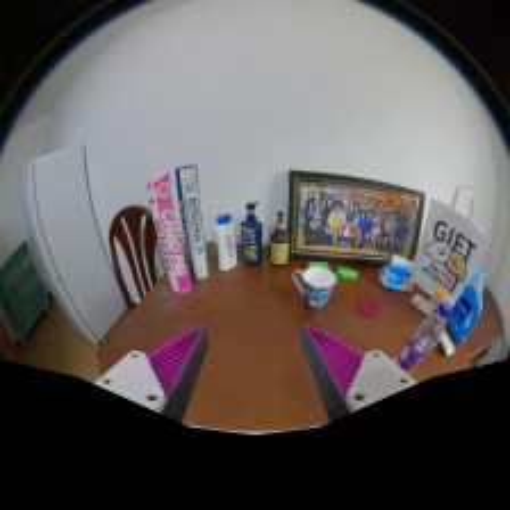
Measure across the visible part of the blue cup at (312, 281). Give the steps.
Real span ≈ 10.6 cm
Opposite edges: (300, 269), (327, 297)
Apparent span = sqrt((327 - 300)^2 + (297 - 269)^2) = 39 px
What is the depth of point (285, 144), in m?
0.676
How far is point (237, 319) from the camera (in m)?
0.530
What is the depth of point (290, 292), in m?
0.626
